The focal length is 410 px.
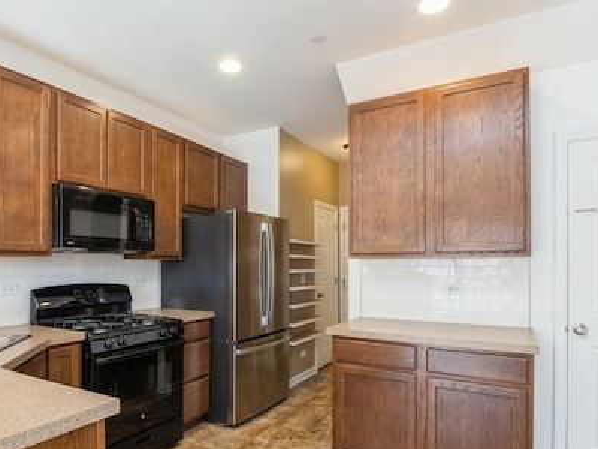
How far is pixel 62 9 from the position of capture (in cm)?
227

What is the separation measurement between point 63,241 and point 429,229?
7.38ft

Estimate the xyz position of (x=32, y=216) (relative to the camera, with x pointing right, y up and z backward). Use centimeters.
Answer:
(-159, 4, -234)

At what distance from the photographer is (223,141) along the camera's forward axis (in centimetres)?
446

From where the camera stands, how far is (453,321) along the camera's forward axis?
2.73 m

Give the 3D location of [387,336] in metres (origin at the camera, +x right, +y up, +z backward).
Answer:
(0.50, -0.65, -2.31)

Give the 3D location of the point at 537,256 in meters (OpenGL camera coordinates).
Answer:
(1.46, -0.21, -2.57)

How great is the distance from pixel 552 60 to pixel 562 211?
0.90 metres

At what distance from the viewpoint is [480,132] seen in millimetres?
2478

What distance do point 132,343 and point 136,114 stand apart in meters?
1.96

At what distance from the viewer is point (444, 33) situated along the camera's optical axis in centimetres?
263

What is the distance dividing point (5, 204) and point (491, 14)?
292 centimetres

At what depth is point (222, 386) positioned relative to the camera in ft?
10.4

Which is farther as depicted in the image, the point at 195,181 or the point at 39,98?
the point at 195,181

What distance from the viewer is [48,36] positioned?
254cm

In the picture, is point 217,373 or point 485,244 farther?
point 217,373

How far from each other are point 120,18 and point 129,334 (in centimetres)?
185

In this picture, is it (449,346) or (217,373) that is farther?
(217,373)

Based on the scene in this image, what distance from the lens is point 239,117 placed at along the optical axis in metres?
3.92

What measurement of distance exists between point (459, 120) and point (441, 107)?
142 mm

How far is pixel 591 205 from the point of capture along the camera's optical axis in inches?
98.0

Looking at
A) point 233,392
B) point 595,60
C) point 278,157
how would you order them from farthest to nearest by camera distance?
point 278,157 → point 233,392 → point 595,60

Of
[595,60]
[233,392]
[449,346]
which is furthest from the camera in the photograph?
[233,392]
